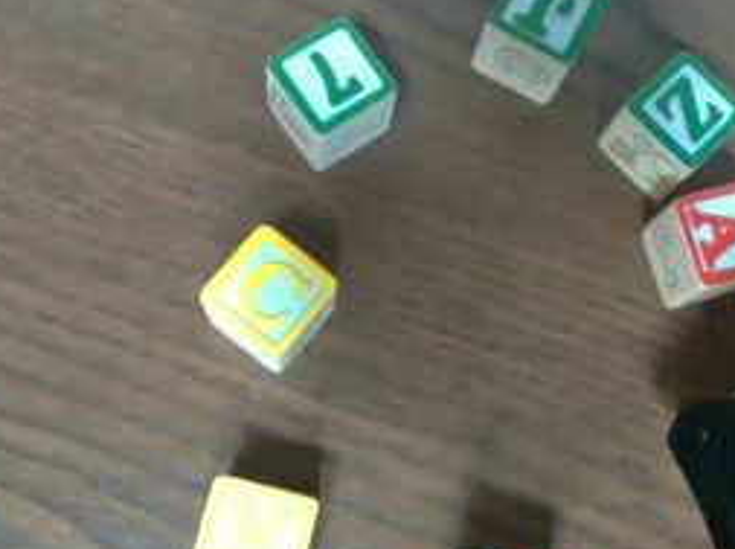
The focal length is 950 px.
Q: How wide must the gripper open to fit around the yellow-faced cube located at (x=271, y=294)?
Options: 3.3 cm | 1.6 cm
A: 3.3 cm
